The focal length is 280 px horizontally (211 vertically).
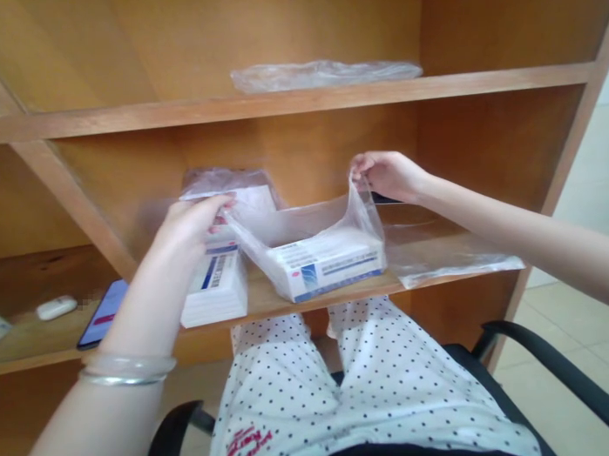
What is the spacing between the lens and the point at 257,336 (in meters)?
0.531

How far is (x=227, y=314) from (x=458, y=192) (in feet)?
1.102

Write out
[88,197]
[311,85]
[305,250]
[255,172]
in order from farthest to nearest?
[255,172], [305,250], [311,85], [88,197]

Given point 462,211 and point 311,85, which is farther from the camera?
point 311,85

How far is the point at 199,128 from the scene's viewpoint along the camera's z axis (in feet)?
1.834

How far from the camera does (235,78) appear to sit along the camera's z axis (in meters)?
0.331

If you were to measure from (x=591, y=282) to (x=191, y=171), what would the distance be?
0.605 m

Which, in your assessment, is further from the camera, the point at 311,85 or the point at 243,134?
the point at 243,134

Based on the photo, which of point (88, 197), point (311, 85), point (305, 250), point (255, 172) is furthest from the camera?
point (255, 172)

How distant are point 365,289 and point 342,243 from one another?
0.099 meters

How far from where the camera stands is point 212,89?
1.726ft

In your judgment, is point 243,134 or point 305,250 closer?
point 305,250

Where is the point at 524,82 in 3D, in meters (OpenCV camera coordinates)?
(0.215, -0.188, 0.246)

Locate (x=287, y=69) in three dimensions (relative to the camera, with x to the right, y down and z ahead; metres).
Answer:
(-0.020, -0.240, 0.307)

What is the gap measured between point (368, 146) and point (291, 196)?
23.8 cm

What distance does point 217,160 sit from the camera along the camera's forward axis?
1.959 ft

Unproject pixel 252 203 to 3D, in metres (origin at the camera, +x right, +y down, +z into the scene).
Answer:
(-0.091, -0.058, 0.511)

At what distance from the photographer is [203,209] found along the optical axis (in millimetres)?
290

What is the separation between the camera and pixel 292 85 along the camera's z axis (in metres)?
0.321

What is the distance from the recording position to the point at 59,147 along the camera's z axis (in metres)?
0.249

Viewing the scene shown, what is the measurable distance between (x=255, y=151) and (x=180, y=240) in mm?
410

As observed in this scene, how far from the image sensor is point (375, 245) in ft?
1.292

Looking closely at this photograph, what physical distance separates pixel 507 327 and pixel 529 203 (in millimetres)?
240
